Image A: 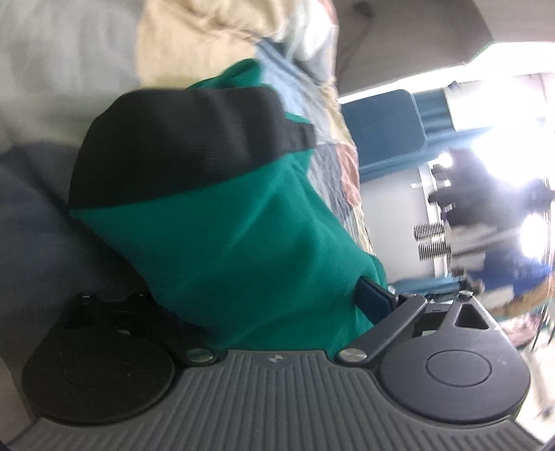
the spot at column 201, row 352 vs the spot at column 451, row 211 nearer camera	The spot at column 201, row 352.
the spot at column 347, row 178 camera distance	772 mm.
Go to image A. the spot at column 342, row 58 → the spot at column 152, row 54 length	1503 mm.
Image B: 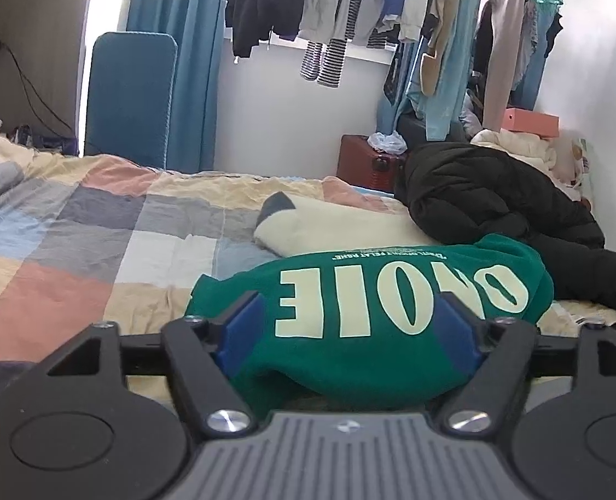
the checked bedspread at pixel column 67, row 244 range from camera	676 mm.
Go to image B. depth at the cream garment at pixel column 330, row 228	765 mm.
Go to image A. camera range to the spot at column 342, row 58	1330 mm.
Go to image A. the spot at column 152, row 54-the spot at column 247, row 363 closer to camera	The spot at column 247, row 363.
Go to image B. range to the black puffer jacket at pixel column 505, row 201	822 mm.
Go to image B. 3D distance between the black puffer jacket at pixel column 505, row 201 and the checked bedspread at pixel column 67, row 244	911 mm.
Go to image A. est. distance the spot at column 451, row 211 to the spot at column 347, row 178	1101 mm.
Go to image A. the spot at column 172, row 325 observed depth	73 mm.
